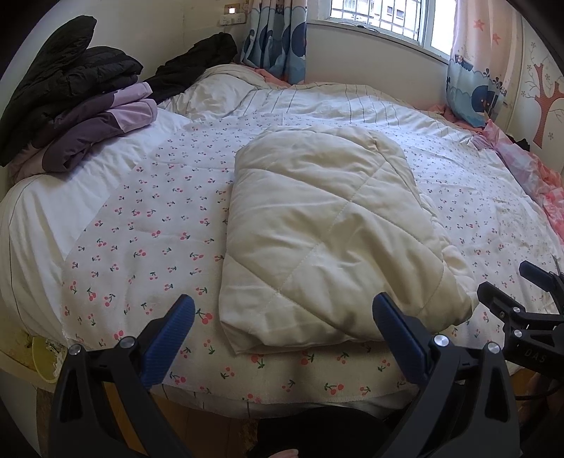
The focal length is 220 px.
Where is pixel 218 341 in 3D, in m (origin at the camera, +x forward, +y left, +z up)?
(0.182, 0.060, -0.100)

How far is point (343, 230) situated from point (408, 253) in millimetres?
53

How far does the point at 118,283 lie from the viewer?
202 mm

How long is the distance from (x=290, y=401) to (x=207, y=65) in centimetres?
113.4

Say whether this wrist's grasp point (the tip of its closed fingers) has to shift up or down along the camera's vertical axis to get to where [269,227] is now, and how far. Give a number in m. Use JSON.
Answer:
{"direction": "up", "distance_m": 0.041}

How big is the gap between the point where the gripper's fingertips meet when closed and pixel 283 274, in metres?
0.017

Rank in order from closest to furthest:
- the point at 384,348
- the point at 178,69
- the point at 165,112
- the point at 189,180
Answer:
the point at 384,348 → the point at 189,180 → the point at 165,112 → the point at 178,69

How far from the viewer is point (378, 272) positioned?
0.140 metres

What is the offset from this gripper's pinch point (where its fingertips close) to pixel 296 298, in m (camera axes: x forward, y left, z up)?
(0.005, -0.009, -0.005)

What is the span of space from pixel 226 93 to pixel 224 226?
0.664 meters

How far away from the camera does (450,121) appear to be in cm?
87.7

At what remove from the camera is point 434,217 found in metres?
0.243

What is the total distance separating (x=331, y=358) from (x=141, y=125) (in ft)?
1.862

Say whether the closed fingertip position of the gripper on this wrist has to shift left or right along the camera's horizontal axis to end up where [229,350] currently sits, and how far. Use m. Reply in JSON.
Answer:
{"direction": "left", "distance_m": 0.049}

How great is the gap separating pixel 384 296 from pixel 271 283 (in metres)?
0.074

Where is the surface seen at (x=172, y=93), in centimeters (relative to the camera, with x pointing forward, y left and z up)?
(60.8, 41.3, 53.3)

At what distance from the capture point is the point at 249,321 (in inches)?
5.27

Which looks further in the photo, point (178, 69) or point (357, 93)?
point (357, 93)

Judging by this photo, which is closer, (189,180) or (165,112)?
(189,180)

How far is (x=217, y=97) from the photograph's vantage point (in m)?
0.658

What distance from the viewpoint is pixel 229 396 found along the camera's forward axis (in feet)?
0.510

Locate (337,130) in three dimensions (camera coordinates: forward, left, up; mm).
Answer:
(245, -69, 134)

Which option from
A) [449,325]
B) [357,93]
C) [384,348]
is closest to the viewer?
[449,325]

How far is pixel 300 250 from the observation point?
0.502 ft

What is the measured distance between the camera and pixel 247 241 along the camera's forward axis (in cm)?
16.3

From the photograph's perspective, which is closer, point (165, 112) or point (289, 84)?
point (165, 112)

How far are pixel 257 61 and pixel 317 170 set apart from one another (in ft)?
3.421
